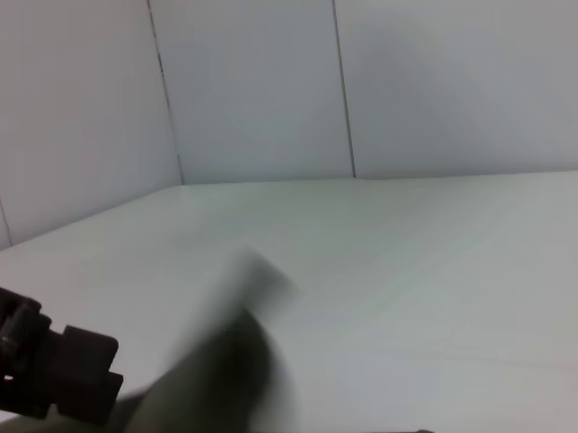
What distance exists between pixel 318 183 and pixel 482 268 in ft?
1.753

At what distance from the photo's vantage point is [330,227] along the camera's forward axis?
0.867m

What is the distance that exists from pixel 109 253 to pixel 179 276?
186mm

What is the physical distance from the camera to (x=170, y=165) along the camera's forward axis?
1.322 metres

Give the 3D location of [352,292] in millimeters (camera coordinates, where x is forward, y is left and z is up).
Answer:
(632, -58, -70)

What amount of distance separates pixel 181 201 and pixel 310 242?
1.380 feet

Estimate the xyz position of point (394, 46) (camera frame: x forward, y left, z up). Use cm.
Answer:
(102.7, -15.8, 25.5)

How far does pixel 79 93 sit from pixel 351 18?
461 mm

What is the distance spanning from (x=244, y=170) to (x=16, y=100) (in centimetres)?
39.6

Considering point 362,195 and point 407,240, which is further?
point 362,195

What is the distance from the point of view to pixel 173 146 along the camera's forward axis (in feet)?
4.351

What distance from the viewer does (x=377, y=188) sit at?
41.35 inches

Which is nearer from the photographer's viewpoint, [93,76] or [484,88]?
[484,88]

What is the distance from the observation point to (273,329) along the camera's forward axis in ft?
1.879

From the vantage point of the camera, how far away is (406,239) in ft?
2.536

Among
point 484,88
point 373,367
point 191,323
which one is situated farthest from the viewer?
point 484,88

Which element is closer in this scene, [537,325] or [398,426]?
[398,426]

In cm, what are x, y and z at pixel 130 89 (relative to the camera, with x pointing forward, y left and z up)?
(123.1, 28.2, 22.6)

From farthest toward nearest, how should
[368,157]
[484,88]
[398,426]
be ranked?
[368,157], [484,88], [398,426]

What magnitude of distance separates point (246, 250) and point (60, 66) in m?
0.507

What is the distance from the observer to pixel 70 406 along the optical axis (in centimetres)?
28.9

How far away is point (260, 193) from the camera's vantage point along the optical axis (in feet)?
3.740

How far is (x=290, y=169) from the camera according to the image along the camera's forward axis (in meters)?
1.195
